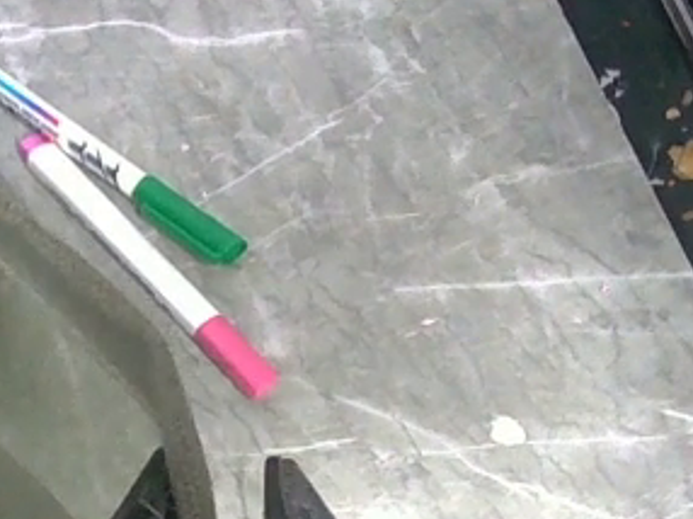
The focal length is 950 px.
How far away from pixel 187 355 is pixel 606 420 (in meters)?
0.139

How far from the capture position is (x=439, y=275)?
1.040ft

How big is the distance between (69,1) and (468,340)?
18.6cm

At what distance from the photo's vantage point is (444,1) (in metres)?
0.328

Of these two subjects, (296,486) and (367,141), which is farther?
(367,141)

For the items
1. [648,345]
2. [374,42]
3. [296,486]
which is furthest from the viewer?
[374,42]

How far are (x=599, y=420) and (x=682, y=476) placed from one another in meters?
0.030

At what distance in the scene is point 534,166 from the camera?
31.8 centimetres

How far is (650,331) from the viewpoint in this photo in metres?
0.308

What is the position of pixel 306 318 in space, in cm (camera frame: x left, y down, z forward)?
(1.4, 2.0, 32.0)

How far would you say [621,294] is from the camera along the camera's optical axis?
310 mm

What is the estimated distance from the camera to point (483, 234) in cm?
31.7

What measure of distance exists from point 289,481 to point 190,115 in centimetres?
22.3

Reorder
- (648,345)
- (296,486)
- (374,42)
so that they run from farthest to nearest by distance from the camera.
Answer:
(374,42), (648,345), (296,486)

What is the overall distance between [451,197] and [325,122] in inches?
1.94

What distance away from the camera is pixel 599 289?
1.021ft

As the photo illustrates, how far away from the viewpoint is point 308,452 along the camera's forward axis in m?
0.314

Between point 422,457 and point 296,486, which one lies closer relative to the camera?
point 296,486

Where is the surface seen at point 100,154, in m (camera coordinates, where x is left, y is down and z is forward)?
(0.085, -0.036, 0.326)

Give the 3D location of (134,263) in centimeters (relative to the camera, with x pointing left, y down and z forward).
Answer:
(7.2, 0.1, 32.0)

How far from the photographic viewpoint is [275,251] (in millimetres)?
324

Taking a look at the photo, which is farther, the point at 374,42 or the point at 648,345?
the point at 374,42

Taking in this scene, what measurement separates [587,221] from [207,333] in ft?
0.418
